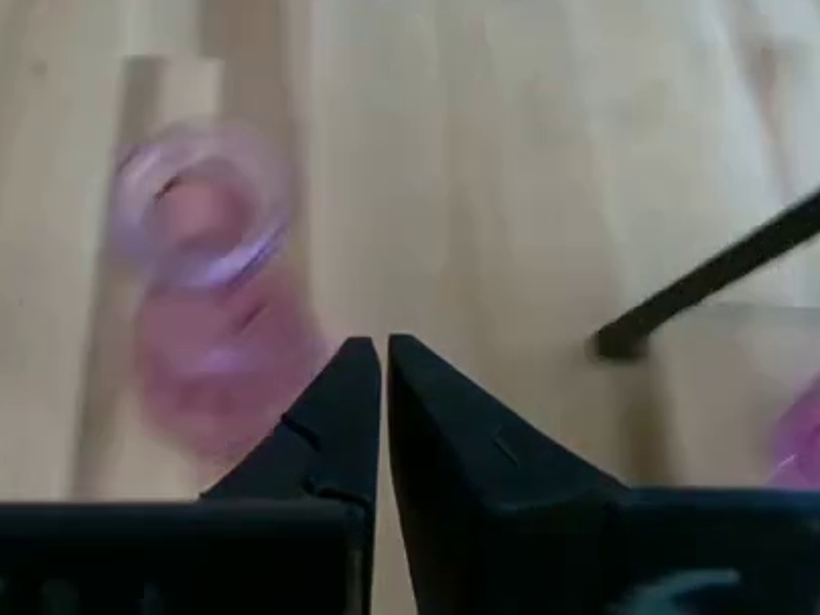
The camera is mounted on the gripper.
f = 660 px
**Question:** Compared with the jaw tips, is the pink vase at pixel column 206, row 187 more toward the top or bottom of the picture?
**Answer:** The pink vase at pixel column 206, row 187 is closer to the top edge than the jaw tips.

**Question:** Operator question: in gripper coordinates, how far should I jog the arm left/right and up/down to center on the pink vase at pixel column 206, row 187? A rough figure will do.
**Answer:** You'd move 3 cm left and 2 cm up.

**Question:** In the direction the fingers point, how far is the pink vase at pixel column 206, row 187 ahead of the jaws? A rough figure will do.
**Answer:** Something like 3 cm.

